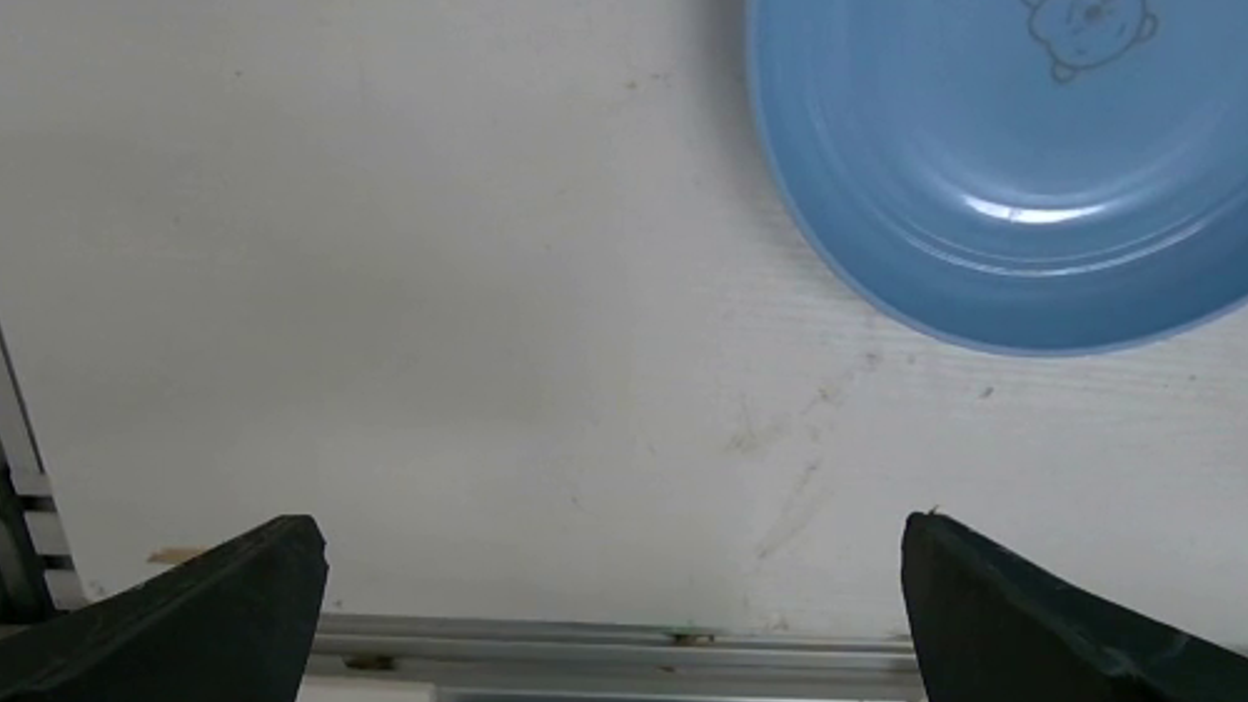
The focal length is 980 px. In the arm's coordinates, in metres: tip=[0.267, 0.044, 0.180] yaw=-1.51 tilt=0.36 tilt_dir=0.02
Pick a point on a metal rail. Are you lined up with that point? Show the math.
Metal rail: at (587, 635)
Where the gripper would land: (613, 200)
Gap right in the picture ≈ -0.014 m
Gap up in the picture ≈ -0.182 m
Picture right, in the arm's axes = (cos(yaw), sin(yaw)) = (cos(-1.51), sin(-1.51)) = (0.061, -0.998)
Picture up, in the arm's axes = (-sin(yaw), cos(yaw)) = (0.998, 0.061)
Move = gap right * picture right + gap up * picture up = -0.014 * (0.061, -0.998) + (-0.182) * (0.998, 0.061) = (-0.182, 0.003) m
New position = tip + move = (0.267, 0.044) + (-0.182, 0.003) = (0.085, 0.047) m
Length of the move = sqrt((-0.182)^2 + 0.003^2) = 0.182 m
Lined up (within 0.02 m)? 0.182 >= 0.02, so no
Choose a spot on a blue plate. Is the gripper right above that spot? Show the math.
Blue plate: at (1087, 66)
Where the gripper would land: (613, 200)
Gap right in the picture ≈ 0.135 m
Gap up in the picture ≈ 0.039 m
Picture right, in the arm's axes = (cos(yaw), sin(yaw)) = (cos(-1.51), sin(-1.51)) = (0.061, -0.998)
Picture up, in the arm's axes = (-sin(yaw), cos(yaw)) = (0.998, 0.061)
Move = gap right * picture right + gap up * picture up = 0.135 * (0.061, -0.998) + 0.039 * (0.998, 0.061) = (0.047, -0.132) m
New position = tip + move = (0.267, 0.044) + (0.047, -0.132) = (0.314, -0.088) m
Length of the move = sqrt(0.047^2 + (-0.132)^2) = 0.140 m
Lined up (within 0.02 m)? 0.140 >= 0.02, so no
